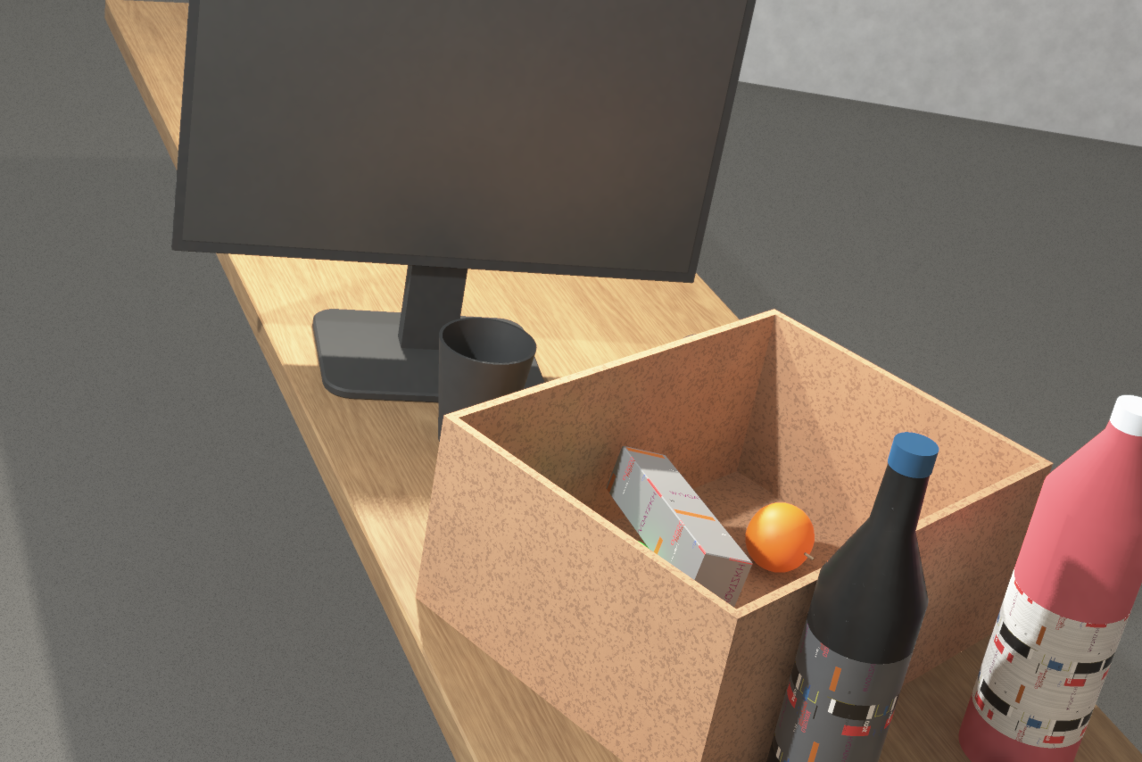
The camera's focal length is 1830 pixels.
distance from camera to the bottle at (x=861, y=625): 1.22 meters
depth excess of the point at (x=489, y=141) over the box at (x=677, y=522): 0.30 meters
far object the point at (x=551, y=524) vs the cup at (x=478, y=376): the cup at (x=478, y=376)
measured distance the cup at (x=478, y=376) to the bottle at (x=861, y=625): 0.51 meters
camera-to-point at (x=376, y=621) distance: 2.58 meters
